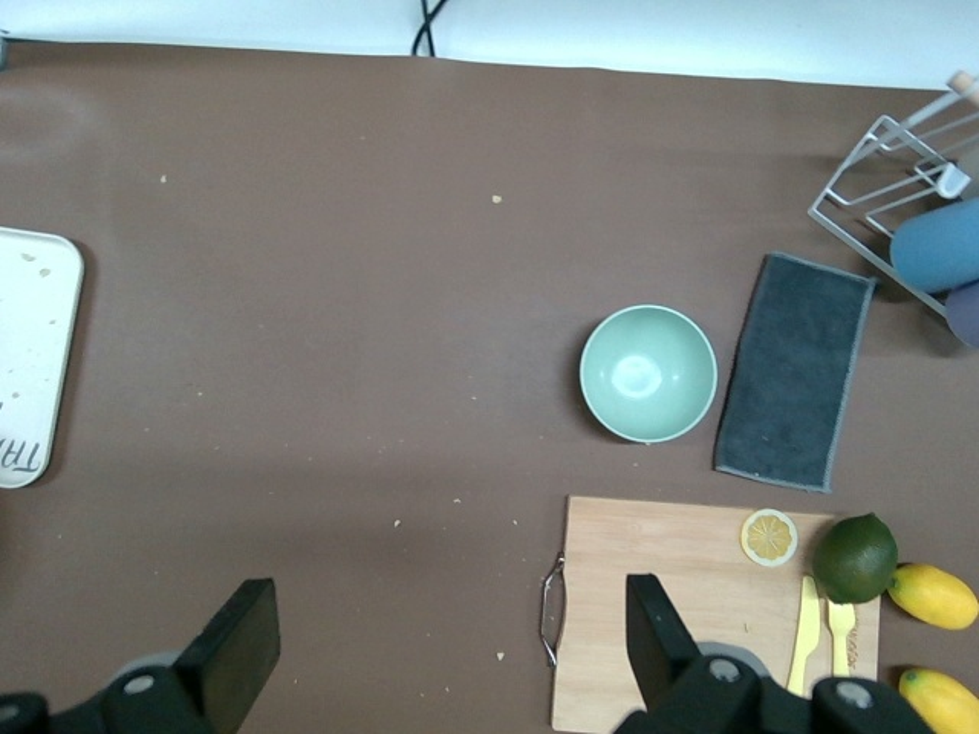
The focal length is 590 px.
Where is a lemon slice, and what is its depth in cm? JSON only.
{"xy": [770, 535], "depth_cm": 60.5}
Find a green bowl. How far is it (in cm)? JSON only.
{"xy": [647, 358], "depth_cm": 61.0}
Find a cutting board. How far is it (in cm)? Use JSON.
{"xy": [728, 600], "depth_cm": 60.2}
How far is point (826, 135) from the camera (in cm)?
63.9
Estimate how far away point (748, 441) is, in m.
0.617
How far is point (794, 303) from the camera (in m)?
0.623
